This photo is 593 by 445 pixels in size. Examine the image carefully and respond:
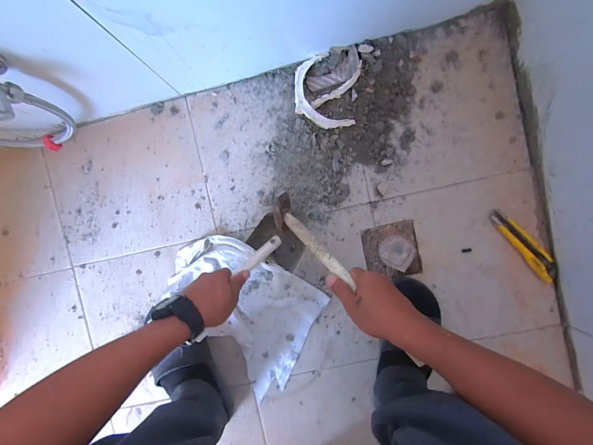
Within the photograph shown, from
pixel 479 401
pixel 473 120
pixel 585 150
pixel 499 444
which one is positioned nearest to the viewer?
pixel 499 444

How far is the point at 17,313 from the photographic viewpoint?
1.975 feet

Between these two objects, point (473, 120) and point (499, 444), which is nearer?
point (499, 444)

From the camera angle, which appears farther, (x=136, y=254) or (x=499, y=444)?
(x=136, y=254)

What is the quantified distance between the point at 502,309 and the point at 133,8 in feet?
2.440

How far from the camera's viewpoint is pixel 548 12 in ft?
1.475

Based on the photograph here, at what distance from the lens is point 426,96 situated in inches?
21.34

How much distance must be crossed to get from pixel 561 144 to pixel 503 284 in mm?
262

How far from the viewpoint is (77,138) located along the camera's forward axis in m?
0.561

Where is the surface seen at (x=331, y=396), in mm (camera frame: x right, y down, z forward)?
(69, 345, 573)

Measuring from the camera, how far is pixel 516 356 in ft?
1.830

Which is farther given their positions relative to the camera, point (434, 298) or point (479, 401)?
point (434, 298)

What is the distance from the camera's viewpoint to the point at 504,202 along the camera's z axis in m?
0.553

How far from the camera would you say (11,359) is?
1.979ft

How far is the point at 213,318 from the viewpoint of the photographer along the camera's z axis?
0.418m

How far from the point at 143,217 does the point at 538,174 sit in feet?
2.462

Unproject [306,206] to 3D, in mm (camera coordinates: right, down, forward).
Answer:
(20, -31, 551)

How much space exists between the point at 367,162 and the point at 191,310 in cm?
39.2

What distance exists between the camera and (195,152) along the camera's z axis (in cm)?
56.1

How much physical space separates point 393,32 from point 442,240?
39.6 cm

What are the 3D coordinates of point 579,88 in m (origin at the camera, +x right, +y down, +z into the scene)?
(0.426, -0.201, 0.436)

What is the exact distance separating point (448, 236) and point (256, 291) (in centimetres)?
38.4

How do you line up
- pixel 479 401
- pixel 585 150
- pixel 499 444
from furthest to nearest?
pixel 585 150 > pixel 479 401 > pixel 499 444
